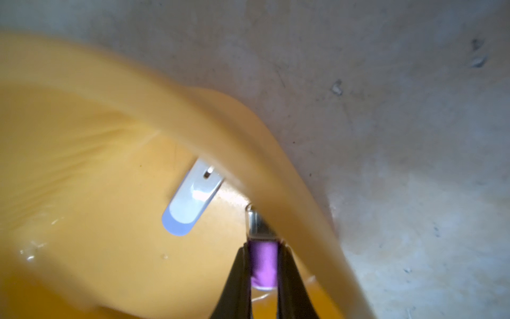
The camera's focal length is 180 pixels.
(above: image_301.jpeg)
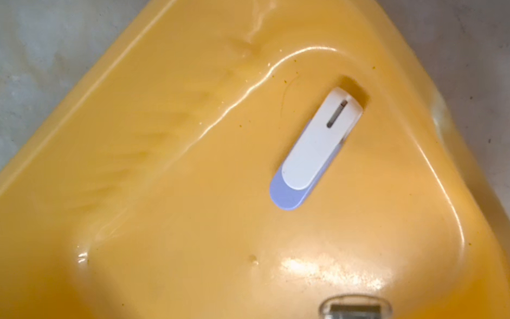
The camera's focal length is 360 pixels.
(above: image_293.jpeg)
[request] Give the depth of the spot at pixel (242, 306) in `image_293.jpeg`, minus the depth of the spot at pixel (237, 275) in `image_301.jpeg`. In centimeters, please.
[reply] 13.9
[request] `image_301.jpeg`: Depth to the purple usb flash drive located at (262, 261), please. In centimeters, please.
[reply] 7.7
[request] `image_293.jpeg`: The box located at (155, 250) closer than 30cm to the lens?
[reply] yes
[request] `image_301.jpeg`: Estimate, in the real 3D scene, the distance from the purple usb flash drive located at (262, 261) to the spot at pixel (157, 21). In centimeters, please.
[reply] 10.8
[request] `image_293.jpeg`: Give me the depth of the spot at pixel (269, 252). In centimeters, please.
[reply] 19.1
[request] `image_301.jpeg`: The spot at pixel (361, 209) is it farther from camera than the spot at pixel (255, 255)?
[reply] yes
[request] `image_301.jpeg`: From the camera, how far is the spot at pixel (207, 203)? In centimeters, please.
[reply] 9.9
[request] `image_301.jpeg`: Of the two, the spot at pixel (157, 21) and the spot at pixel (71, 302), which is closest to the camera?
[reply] spot at pixel (157, 21)
